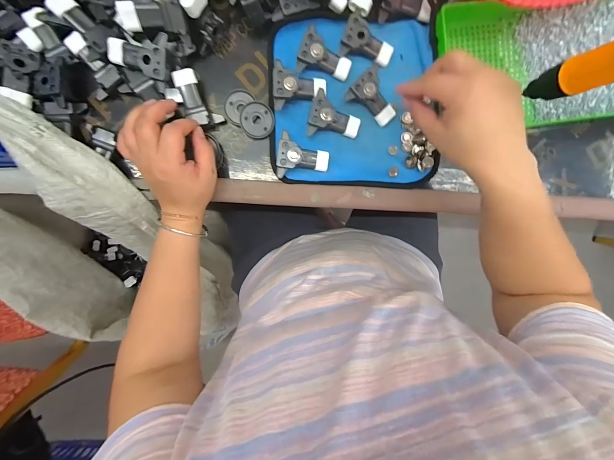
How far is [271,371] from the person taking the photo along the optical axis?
0.823ft

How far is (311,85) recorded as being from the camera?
33.8cm

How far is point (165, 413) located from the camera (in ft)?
0.823

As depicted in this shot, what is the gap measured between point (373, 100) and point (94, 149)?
0.344 m

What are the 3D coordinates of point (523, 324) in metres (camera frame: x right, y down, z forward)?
(0.219, 0.095, 0.280)

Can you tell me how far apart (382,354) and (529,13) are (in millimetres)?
450

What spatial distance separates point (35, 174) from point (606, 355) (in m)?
0.569

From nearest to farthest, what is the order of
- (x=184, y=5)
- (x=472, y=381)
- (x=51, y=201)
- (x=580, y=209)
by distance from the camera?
(x=472, y=381) → (x=184, y=5) → (x=51, y=201) → (x=580, y=209)

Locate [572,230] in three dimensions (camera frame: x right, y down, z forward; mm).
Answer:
(1215, 4, 1269)

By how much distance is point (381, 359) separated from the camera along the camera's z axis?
241mm

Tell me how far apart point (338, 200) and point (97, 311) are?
1.883 feet

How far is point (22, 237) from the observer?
42.8 centimetres

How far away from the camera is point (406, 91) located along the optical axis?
0.883ft

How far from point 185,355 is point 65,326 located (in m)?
0.385

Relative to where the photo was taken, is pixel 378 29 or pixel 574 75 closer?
pixel 574 75

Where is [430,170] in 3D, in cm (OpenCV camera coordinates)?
(16.3, -7.9, 36.8)

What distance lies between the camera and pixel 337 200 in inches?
14.55

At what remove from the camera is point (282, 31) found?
34.0cm

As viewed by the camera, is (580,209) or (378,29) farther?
(580,209)

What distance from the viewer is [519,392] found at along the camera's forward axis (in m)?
0.201

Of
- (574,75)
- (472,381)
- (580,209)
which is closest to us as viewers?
(472,381)

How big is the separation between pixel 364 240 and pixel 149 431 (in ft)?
1.145
